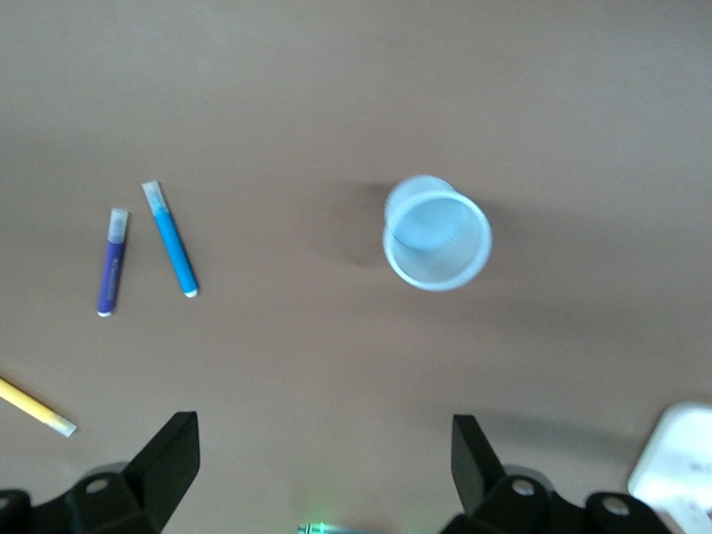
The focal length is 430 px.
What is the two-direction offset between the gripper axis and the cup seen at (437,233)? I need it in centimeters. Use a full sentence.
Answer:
In the gripper's frame, pointing the fingers straight at the cup seen at (437,233) calls for a shift of 9.9 centimeters right and 6.3 centimeters up.
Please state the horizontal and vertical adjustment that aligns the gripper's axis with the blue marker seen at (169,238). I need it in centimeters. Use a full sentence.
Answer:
The alignment correction needed for the blue marker seen at (169,238) in the gripper's frame is 19.2 centimeters left and 5.7 centimeters up.
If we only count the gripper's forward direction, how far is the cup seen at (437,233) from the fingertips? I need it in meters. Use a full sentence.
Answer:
In the gripper's forward direction, the gap from the tips to the cup seen at (437,233) measures 0.312 meters.
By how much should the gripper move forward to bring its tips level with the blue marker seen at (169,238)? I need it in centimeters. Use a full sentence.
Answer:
The blue marker seen at (169,238) lies ahead of the gripper tips, along the gripper axis, by 31.4 centimeters.
